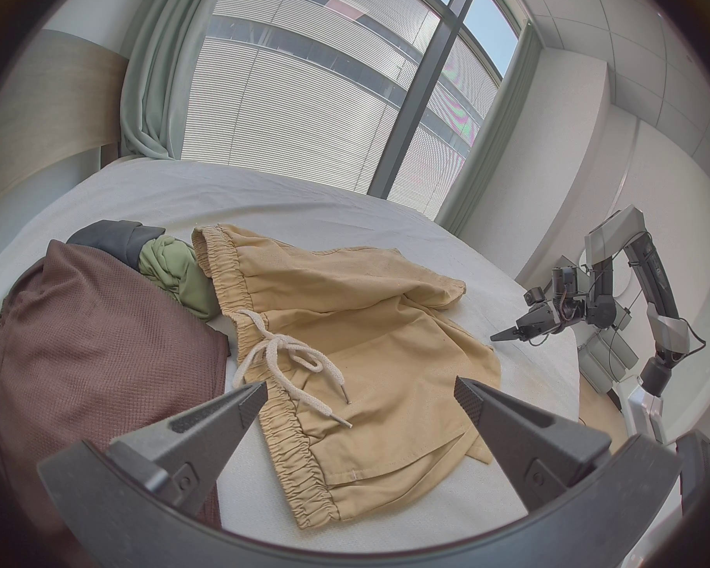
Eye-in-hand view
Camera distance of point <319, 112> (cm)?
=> Point <319, 112> sits about 93.2 cm away.
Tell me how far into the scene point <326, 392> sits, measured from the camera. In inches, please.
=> About 6.6 in from the camera.
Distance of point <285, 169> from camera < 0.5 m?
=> No
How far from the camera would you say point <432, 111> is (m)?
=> Looks like 1.138 m.
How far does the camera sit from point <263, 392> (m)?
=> The depth is 0.086 m.
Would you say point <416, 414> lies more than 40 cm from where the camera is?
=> No
